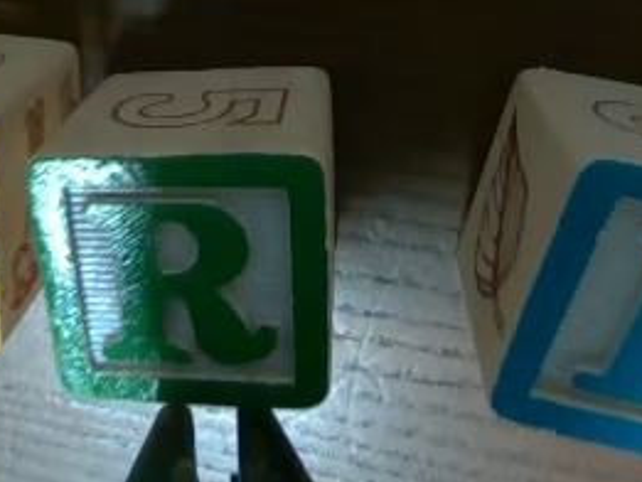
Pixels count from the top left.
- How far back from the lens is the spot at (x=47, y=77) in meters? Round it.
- 0.09 m
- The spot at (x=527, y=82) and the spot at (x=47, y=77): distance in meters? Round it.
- 0.06 m
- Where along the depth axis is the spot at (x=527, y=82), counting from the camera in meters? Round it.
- 0.10 m
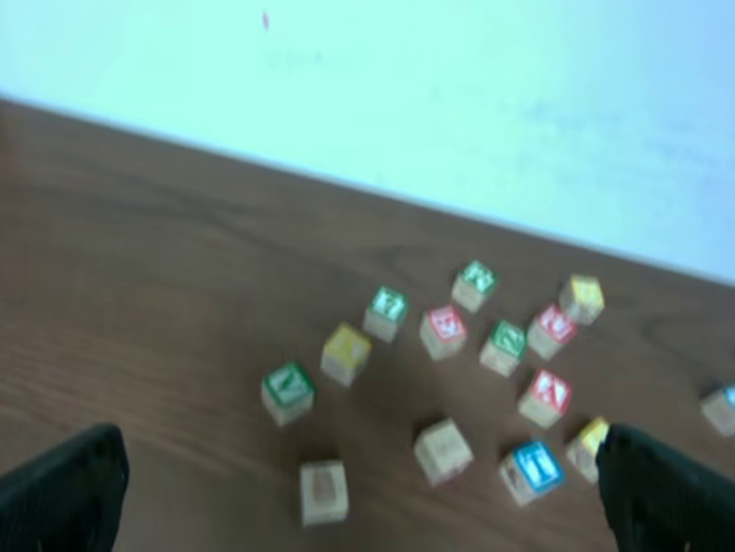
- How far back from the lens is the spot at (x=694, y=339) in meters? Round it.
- 0.52 m
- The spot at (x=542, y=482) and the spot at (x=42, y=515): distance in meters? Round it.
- 0.37 m
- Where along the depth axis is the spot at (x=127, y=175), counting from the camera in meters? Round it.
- 0.55 m
